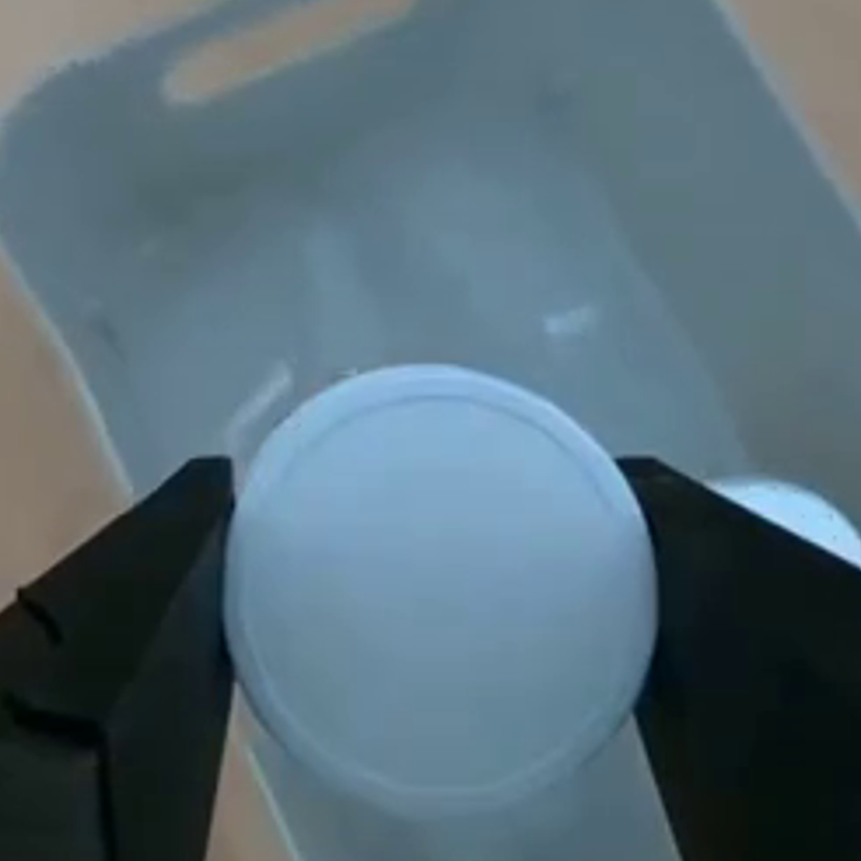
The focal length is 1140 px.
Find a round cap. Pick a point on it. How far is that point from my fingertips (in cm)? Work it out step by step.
Where the fingertips would meet: at (412, 503), depth ~ 10.9 cm
Round cap: at (435, 568), depth ~ 8.7 cm
Forward = object depth - fingertip depth = 8.7 - 10.9 = -2.2 cm
Right of the fingertips ~ 0.0 cm
Down from the fingertips ~ 0.1 cm
Total distance = sqrt(forward**2 + right**2 + down**2) = sqrt((-2.2)**2 + 0.0**2 + 0.1**2) = 2.2 cm
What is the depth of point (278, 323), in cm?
27.3
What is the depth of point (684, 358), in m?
0.270
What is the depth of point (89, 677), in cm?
6.5
